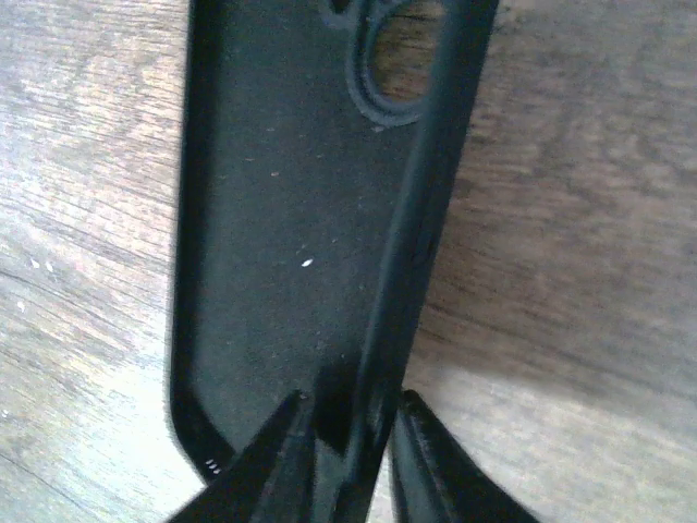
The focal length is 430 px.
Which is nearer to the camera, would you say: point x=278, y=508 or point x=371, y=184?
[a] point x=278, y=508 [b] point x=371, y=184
a

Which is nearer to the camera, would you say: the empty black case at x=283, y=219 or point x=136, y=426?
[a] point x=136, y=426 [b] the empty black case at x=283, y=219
b

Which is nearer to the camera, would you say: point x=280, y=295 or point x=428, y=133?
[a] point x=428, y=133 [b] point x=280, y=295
a

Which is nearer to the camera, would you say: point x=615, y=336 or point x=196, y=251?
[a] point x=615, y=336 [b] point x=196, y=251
a

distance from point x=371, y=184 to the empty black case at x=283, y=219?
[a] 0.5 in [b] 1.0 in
b

